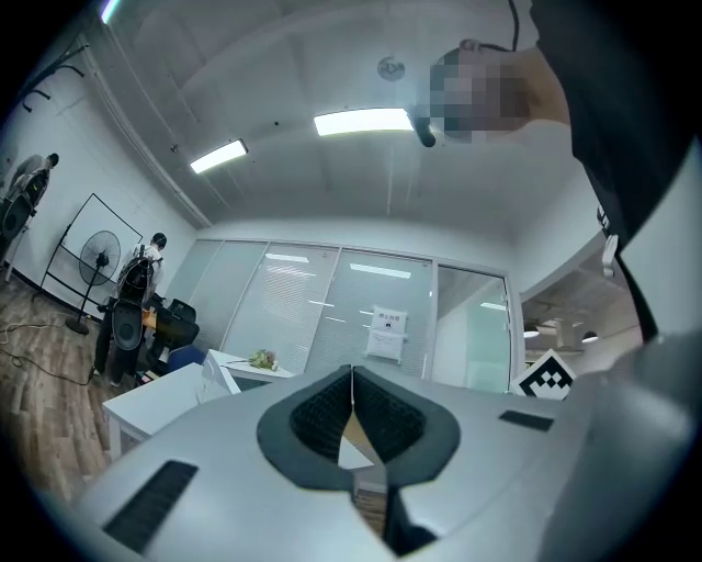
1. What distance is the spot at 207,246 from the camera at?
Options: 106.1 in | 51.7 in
106.1 in
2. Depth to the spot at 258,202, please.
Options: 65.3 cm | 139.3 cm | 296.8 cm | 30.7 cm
296.8 cm
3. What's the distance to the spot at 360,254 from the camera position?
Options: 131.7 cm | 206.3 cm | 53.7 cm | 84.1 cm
206.3 cm
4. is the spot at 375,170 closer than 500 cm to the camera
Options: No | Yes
Yes
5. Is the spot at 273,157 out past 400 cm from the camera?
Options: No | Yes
No
